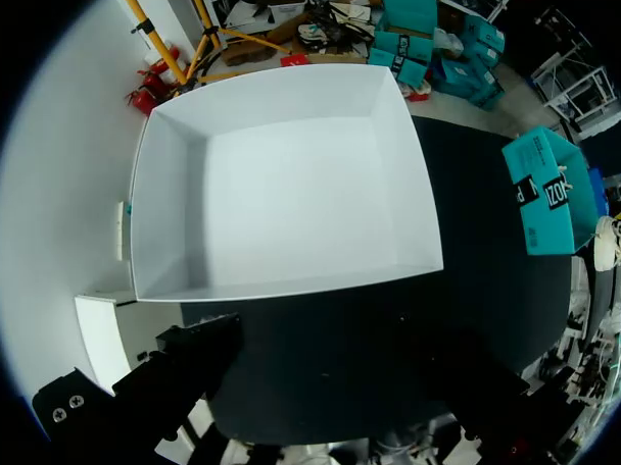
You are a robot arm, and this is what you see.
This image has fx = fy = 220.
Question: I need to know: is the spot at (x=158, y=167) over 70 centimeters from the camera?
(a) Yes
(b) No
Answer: b

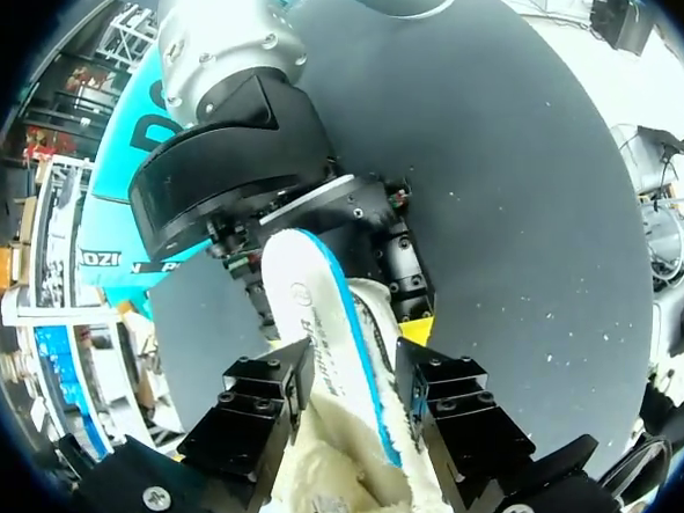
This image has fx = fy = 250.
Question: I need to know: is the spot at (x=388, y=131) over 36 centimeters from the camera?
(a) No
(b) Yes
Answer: a

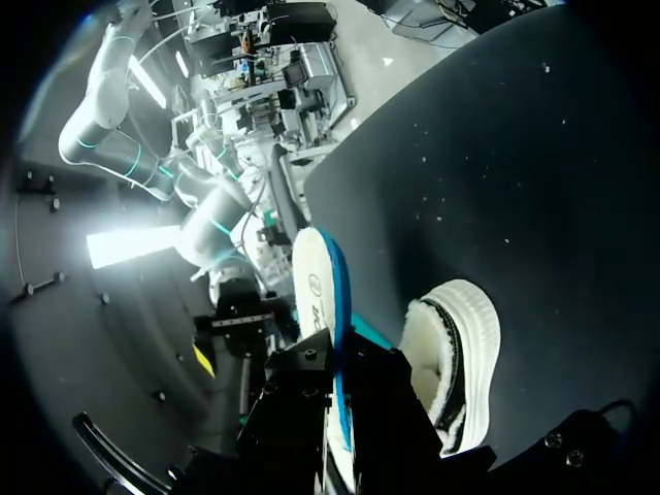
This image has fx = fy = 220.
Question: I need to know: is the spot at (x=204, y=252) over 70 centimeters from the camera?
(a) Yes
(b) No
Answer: b

